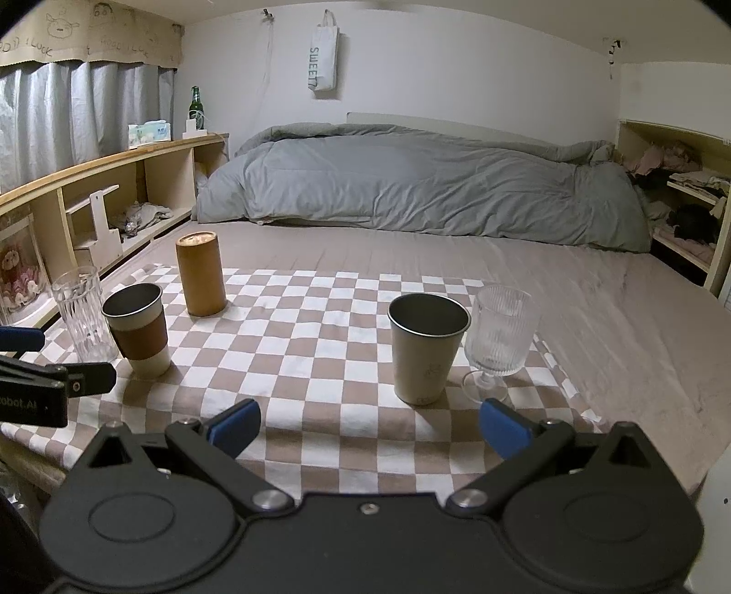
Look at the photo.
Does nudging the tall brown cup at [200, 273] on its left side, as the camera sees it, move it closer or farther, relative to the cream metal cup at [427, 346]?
closer

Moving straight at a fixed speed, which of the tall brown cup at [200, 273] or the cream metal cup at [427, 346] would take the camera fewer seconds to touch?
the cream metal cup

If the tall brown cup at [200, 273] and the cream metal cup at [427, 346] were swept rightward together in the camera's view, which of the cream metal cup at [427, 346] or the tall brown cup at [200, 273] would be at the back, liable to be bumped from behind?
the tall brown cup

